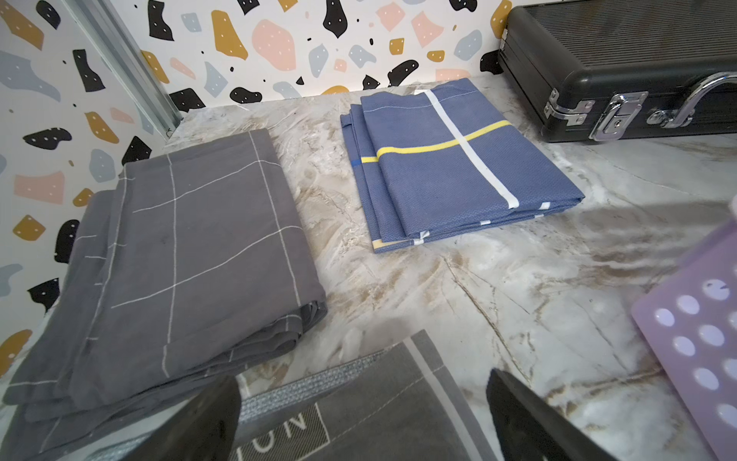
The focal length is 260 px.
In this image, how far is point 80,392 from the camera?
0.14 meters

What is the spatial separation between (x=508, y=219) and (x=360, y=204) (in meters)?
0.13

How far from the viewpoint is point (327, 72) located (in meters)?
0.38

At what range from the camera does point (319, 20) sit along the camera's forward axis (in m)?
0.34

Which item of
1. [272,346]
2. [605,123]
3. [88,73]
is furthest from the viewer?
[88,73]

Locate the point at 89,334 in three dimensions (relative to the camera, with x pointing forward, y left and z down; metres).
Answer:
(0.168, 0.180, 0.061)

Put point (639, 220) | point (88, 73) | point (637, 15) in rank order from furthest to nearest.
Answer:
1. point (88, 73)
2. point (637, 15)
3. point (639, 220)

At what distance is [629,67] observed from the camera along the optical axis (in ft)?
0.72

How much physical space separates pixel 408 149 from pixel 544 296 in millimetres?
167

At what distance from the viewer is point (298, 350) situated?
0.17m

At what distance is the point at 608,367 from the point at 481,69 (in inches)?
15.40

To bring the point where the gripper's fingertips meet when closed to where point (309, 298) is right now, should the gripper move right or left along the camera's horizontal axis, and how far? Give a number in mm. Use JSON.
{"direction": "left", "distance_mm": 36}

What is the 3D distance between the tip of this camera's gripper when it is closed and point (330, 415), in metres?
0.06

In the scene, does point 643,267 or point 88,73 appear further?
point 88,73

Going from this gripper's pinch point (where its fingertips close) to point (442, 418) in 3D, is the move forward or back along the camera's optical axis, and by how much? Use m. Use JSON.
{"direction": "forward", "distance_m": 0.025}

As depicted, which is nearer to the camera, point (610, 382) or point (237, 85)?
point (610, 382)

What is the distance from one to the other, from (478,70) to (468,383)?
1.349 ft

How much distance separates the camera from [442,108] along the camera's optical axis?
0.30 m

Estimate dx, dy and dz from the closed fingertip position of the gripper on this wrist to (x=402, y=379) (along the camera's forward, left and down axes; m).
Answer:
(0.037, -0.019, 0.019)

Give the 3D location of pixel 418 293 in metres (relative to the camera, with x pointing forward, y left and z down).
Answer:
(0.187, -0.038, 0.040)

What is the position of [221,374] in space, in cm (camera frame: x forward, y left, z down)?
(15.9, 8.9, 8.0)

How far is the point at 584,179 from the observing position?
235 mm

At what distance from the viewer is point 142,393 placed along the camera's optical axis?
5.92 inches

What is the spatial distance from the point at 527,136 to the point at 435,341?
238mm

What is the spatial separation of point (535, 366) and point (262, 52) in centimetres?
44.7

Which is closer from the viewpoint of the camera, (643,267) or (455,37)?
(643,267)

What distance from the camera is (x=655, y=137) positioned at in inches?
9.91
